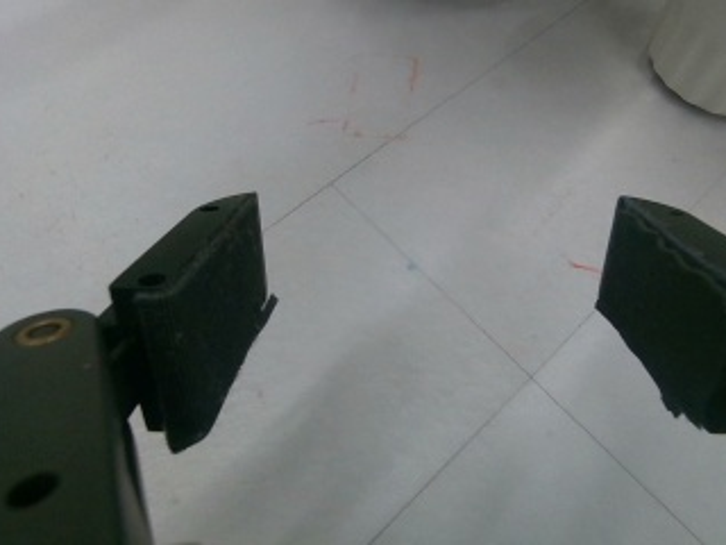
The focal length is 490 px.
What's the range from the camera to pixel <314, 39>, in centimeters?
~20.4cm
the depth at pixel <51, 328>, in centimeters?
~7.7cm
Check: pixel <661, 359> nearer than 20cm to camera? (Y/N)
Y
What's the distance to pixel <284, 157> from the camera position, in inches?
~7.0in
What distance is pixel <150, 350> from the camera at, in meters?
~0.078m
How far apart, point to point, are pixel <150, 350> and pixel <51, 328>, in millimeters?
~15mm
